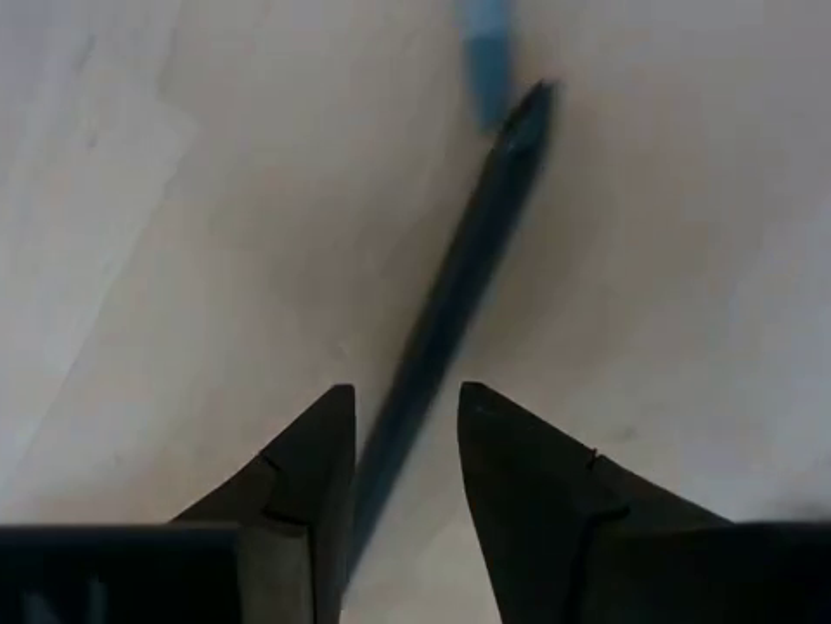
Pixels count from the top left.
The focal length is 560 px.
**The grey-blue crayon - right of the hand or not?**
Yes

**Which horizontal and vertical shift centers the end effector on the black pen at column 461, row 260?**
13 millimetres right and 25 millimetres up

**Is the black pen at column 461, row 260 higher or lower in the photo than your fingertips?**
Higher

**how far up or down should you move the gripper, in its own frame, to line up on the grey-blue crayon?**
66 millimetres up

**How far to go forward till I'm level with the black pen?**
23 millimetres

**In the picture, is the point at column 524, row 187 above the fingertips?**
Yes

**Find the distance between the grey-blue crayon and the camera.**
107 millimetres

